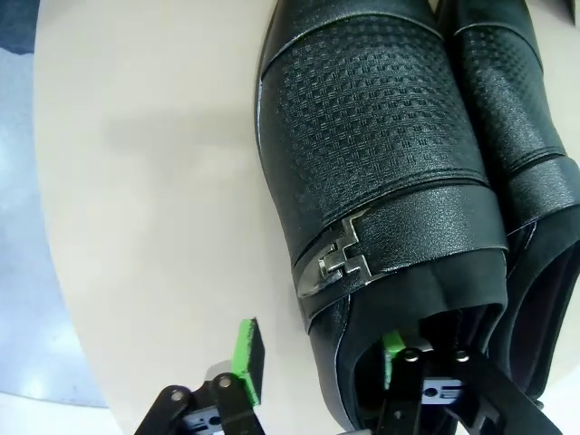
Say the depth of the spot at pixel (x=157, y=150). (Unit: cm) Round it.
Looks like 15 centimetres.
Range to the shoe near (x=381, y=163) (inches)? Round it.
It's roughly 4 inches from the lens.
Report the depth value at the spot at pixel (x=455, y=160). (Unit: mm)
Around 102 millimetres.
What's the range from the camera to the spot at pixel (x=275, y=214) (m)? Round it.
Roughly 0.17 metres.
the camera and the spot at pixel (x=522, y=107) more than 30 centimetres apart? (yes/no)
no
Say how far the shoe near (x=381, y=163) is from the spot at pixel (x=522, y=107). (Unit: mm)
Around 87 millimetres.
